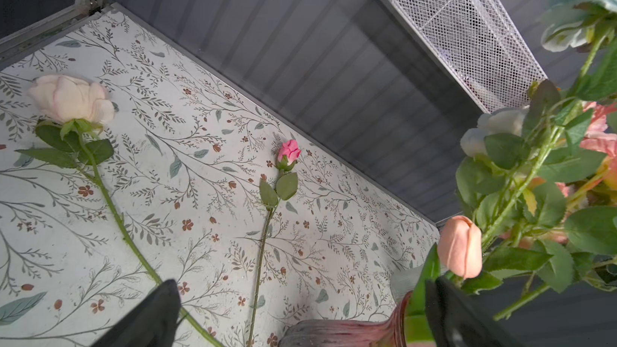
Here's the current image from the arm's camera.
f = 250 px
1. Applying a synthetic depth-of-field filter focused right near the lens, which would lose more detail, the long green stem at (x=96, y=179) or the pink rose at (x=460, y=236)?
the long green stem
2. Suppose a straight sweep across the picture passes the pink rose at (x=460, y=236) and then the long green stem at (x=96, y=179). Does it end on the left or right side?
left
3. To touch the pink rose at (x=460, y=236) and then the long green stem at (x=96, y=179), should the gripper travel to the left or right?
left
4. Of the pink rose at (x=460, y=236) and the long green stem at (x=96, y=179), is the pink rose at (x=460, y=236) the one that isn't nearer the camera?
no
